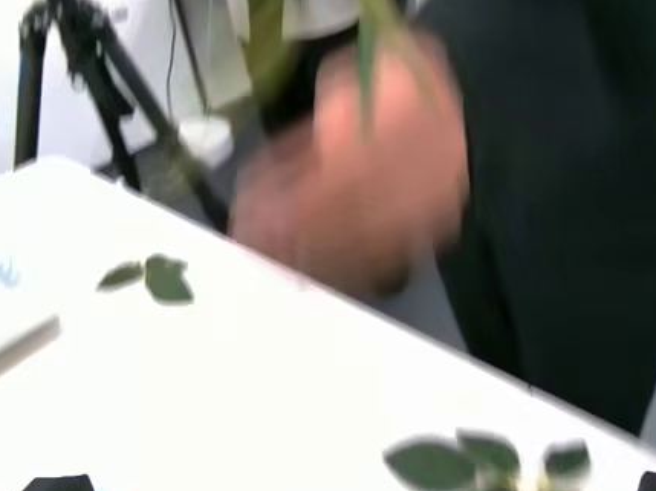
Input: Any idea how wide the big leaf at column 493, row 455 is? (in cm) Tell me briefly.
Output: Approximately 2.8cm.
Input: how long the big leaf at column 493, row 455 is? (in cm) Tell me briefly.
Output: Somewhere around 4.4cm.
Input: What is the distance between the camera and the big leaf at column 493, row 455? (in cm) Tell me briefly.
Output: Depth: 46.4cm.
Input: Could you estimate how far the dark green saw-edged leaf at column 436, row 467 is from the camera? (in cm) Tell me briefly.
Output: I'd estimate 46.3cm.
